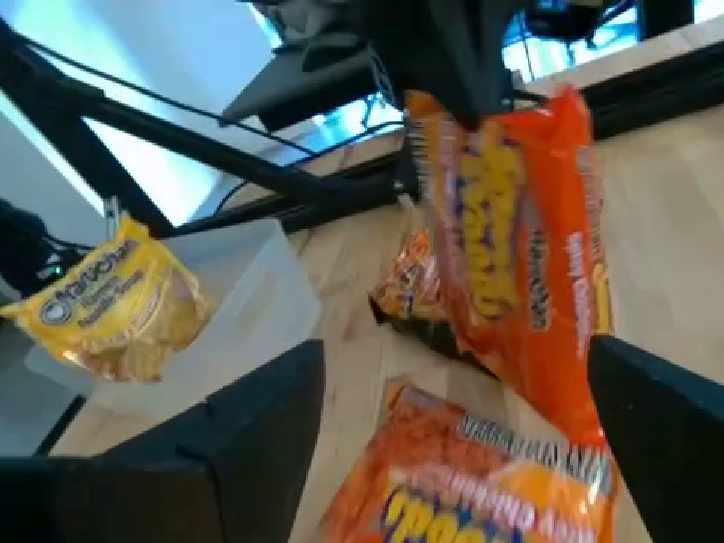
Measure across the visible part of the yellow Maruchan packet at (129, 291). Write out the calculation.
Physical span ≈ 12.0 cm
Edge pixels: (62, 360), (168, 251)
Apparent span = √((168 - 62)² + (360 - 251)²) = 152 px
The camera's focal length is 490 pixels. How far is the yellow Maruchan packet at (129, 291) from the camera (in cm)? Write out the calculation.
Distance = focal length × physical span / apparent span = 490 × 12.0 / 152 = 38.7 cm
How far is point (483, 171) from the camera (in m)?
0.184
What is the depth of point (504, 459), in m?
0.208
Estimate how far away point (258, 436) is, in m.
0.071
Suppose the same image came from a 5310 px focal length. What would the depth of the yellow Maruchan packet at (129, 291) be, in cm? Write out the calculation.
Distance = focal length × physical span / apparent span = 5310 × 12.0 / 152 = 419.2 cm
